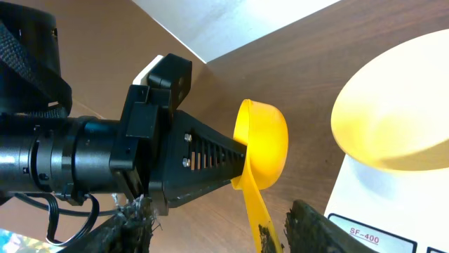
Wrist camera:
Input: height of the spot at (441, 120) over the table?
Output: About 0.043 m
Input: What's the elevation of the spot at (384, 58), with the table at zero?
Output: About 0.083 m
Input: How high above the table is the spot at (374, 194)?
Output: About 0.028 m
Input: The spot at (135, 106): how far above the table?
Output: About 0.222 m
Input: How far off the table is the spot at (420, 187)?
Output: About 0.037 m
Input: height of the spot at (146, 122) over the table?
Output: About 0.212 m
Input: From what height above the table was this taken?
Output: About 0.242 m
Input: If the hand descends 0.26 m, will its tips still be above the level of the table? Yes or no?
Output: No
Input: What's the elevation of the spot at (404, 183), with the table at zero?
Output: About 0.039 m
